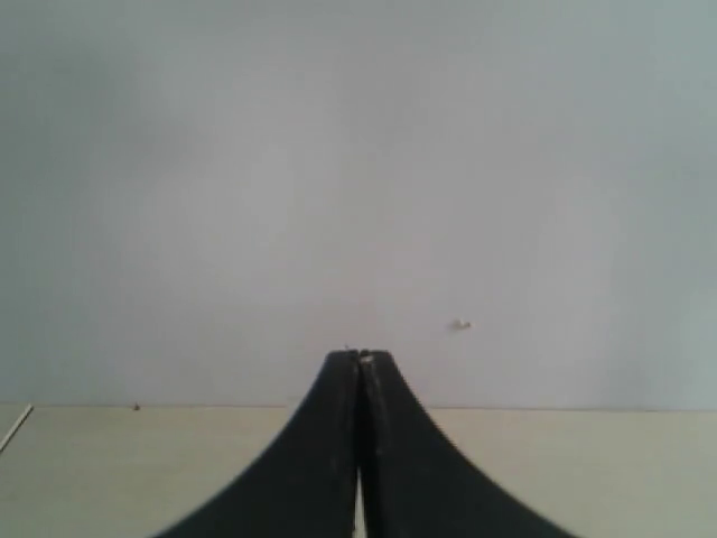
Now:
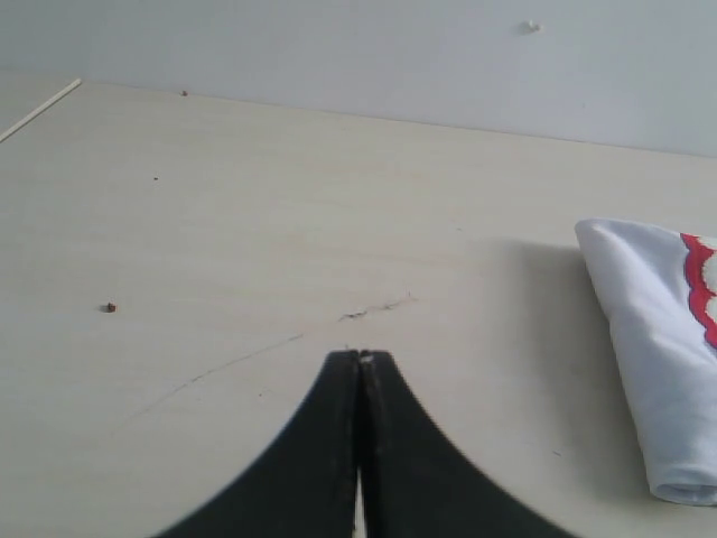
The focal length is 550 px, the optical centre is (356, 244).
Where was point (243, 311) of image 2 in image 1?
out of view
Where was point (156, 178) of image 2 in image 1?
out of view
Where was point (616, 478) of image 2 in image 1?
out of view
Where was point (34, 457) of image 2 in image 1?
out of view
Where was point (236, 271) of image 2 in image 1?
out of view
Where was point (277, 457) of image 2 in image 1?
on the gripper
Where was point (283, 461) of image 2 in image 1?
on the gripper
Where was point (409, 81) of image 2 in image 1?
hidden
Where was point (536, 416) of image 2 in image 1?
out of view
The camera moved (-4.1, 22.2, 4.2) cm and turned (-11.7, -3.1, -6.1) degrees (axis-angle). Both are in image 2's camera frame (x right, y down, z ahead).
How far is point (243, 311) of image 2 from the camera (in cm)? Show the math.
Same point in image 1: out of view, so can't triangulate
Depth ≈ 37.5 cm
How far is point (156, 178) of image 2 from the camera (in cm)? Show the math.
Same point in image 1: out of view, so can't triangulate
Depth ≈ 50.3 cm
